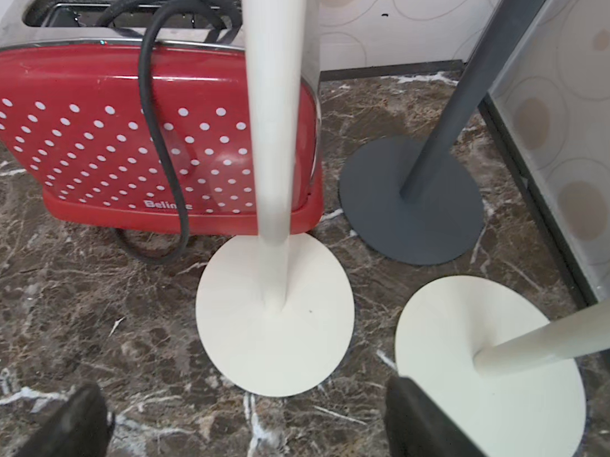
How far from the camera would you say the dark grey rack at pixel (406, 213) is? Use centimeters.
38.9

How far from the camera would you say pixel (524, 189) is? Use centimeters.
43.4

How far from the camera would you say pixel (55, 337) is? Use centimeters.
30.8

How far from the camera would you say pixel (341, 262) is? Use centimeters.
36.6

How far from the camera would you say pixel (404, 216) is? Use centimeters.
38.7

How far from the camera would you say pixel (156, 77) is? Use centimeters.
20.1

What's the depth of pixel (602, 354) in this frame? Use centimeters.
35.7

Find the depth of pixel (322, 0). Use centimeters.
41.7

